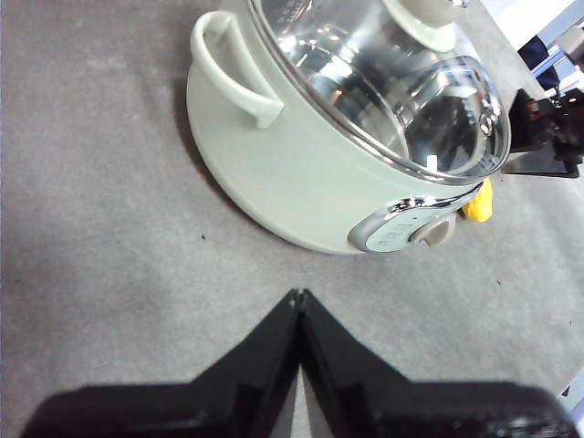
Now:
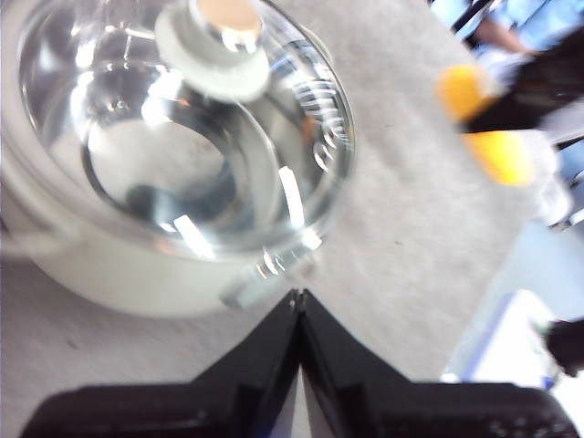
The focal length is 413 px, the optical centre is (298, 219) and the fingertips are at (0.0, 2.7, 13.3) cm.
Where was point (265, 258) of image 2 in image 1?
[412, 194]
